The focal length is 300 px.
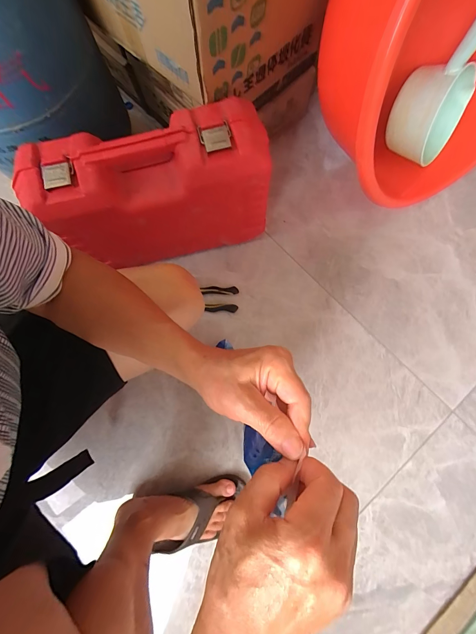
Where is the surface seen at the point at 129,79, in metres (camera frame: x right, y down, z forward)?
(-0.274, -0.602, 0.755)

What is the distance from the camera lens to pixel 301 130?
2.735 feet

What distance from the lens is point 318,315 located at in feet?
2.297

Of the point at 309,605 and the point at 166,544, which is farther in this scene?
the point at 166,544

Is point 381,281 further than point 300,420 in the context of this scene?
Yes

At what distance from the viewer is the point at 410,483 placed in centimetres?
62.4

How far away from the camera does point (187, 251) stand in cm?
70.1

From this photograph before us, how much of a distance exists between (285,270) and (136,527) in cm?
58.3

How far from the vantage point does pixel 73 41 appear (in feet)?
1.644

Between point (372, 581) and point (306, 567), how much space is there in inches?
24.28

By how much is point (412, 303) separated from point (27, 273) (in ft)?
2.396

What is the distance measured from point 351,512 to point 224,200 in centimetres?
47.9

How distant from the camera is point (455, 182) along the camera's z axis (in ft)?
2.427

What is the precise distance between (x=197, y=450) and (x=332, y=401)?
0.316 metres

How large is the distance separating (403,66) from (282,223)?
0.438m

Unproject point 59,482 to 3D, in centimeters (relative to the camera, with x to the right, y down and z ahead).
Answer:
(-28.9, 26.7, 49.4)

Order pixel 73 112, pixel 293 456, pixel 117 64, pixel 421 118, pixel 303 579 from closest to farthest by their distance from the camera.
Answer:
pixel 303 579 → pixel 293 456 → pixel 73 112 → pixel 421 118 → pixel 117 64

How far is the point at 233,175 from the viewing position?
46.9cm

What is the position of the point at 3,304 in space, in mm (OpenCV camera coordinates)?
(-228, -13, 296)

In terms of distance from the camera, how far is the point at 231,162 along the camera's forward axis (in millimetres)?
456

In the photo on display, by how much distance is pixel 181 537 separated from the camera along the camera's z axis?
591 millimetres

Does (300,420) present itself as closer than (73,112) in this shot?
Yes

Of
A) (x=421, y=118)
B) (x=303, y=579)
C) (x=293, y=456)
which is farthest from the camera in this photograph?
(x=421, y=118)
